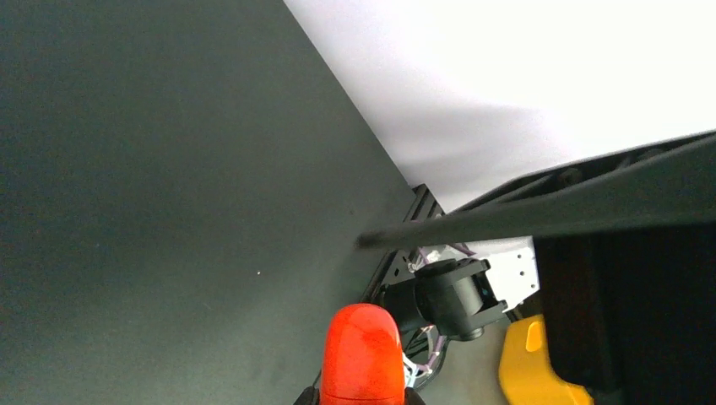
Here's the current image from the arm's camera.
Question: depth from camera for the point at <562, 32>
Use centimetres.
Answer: 53.5 cm from the camera.

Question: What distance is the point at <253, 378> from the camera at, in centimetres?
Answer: Its depth is about 32.4 cm.

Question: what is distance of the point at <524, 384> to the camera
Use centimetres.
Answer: Maybe 60.7 cm.

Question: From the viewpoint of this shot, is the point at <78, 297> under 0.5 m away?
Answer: Yes

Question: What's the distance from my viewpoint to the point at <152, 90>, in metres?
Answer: Looks like 0.357 m.

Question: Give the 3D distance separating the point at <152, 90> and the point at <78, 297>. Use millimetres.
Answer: Roughly 205 mm in a straight line.

